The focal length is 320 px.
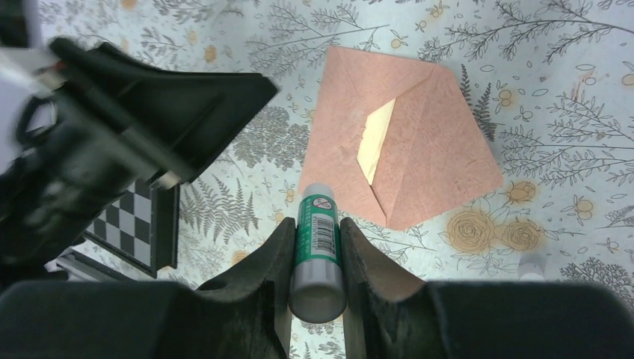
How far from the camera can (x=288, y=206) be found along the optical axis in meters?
0.391

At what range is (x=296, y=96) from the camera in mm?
359

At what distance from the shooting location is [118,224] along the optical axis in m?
0.500

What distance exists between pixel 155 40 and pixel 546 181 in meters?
0.491

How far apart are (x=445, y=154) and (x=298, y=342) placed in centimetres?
30.5

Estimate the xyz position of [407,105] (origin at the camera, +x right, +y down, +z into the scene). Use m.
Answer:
(0.082, -0.073, 0.304)

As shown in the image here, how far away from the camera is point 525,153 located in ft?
0.885

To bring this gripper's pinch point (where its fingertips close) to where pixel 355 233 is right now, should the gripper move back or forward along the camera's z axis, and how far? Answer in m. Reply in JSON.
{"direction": "back", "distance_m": 0.032}

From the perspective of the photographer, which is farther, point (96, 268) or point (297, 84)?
point (96, 268)

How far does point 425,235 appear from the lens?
322mm

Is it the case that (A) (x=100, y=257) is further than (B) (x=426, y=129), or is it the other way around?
(A) (x=100, y=257)

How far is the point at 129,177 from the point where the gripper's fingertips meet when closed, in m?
0.147

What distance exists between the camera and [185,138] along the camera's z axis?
20.4cm

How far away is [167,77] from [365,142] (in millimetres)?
196

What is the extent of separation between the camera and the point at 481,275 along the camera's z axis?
11.95 inches

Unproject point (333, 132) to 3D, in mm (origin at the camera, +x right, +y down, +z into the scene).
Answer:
(15, -54, 344)

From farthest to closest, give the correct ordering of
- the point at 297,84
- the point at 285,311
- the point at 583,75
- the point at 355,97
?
1. the point at 297,84
2. the point at 355,97
3. the point at 583,75
4. the point at 285,311

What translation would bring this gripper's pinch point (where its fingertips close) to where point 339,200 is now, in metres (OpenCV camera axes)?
(0.022, 0.000, 0.206)

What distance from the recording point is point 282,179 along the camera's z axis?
15.26 inches

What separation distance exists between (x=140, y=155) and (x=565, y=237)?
329 mm

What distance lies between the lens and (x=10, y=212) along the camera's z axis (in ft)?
0.641

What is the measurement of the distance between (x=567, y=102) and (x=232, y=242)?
39.8 centimetres

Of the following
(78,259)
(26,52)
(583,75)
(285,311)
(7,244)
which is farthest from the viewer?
(78,259)

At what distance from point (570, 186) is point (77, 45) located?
35.3cm

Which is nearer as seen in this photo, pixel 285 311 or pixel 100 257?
pixel 285 311

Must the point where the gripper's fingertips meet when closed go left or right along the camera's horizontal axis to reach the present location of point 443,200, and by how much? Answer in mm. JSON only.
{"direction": "right", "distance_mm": 114}

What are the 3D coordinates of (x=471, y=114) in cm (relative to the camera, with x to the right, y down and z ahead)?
(12.7, -5.8, 27.1)
